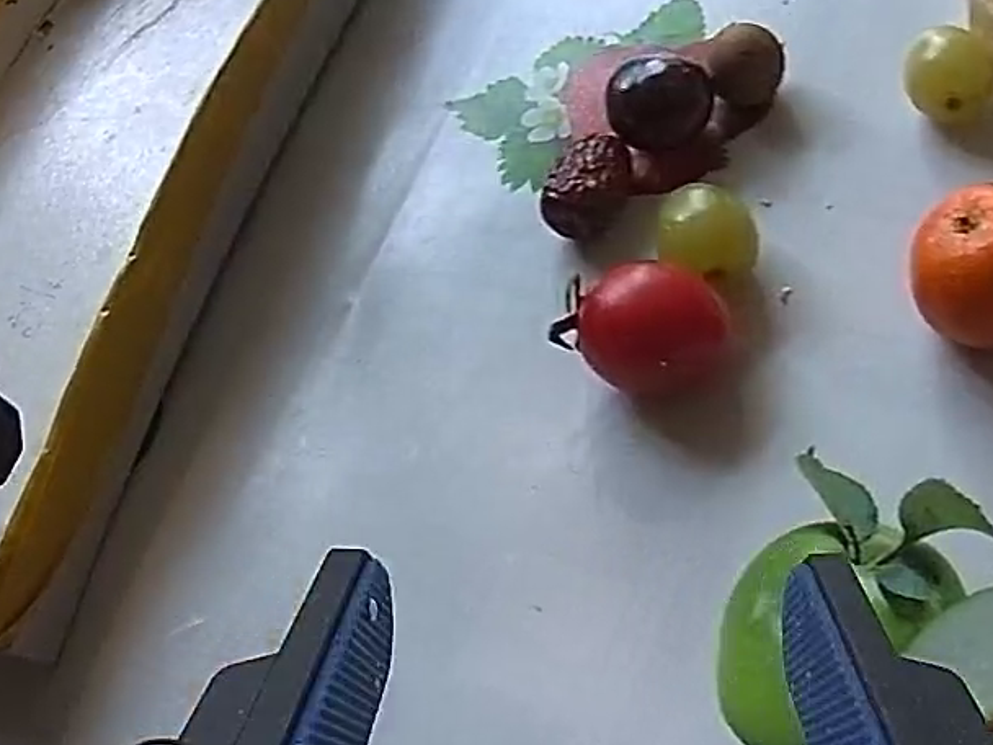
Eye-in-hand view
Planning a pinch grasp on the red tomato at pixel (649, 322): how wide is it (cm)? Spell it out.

three centimetres

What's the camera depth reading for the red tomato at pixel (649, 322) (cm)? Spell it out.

twenty-one centimetres

